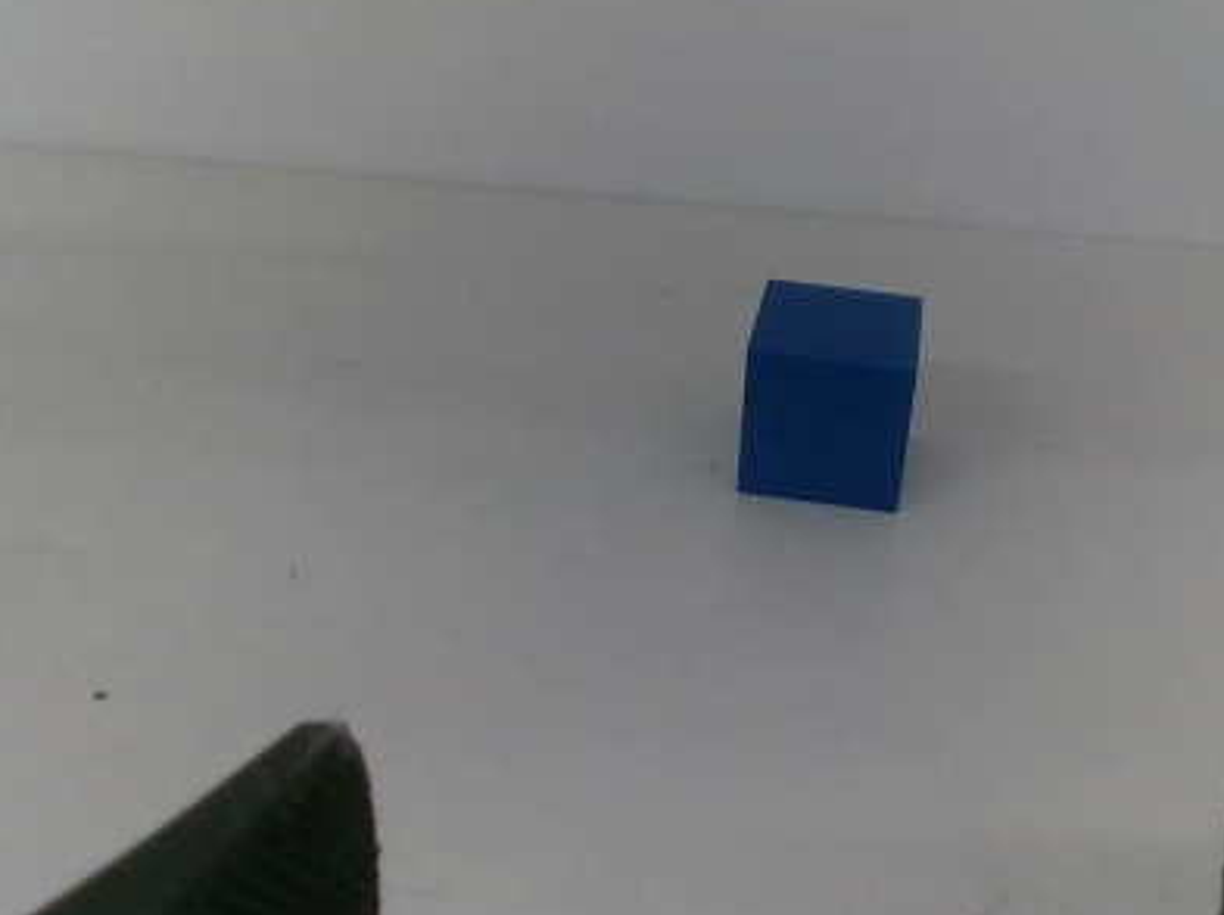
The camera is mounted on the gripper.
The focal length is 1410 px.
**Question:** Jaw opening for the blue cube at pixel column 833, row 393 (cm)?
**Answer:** 5.1 centimetres

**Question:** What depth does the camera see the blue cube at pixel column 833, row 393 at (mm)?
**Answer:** 421 millimetres

